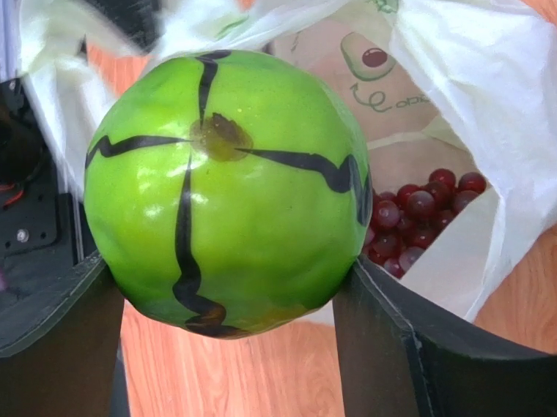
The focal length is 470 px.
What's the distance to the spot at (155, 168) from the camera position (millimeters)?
The range from the camera to the spot at (155, 168) is 98 millimeters.

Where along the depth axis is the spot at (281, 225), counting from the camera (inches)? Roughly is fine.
In this image, the depth of the spot at (281, 225) is roughly 4 inches.

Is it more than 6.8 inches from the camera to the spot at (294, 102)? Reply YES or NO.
NO

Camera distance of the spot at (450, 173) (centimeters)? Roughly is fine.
The spot at (450, 173) appears at a camera distance of 41 centimeters.

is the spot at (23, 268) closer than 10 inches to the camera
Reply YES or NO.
NO

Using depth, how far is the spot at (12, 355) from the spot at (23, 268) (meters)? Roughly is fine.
In the real scene, the spot at (12, 355) and the spot at (23, 268) are separated by 0.44 meters, point to point.

